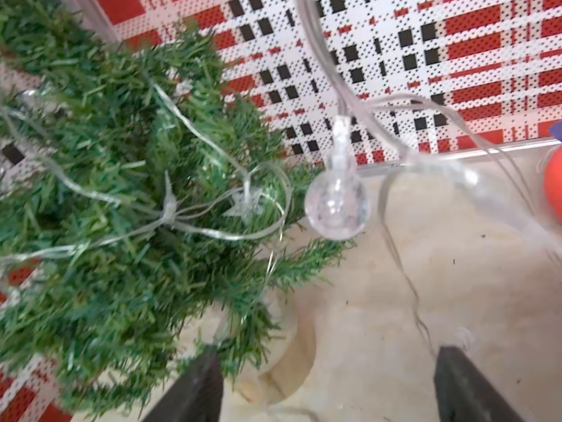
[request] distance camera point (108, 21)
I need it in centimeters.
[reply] 55.6 cm
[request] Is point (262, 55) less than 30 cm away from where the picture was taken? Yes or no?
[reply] No
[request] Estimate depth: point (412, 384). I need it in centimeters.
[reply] 32.0 cm
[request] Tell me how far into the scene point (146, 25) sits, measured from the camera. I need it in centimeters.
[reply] 54.5 cm
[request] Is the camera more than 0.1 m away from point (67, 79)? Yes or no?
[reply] Yes
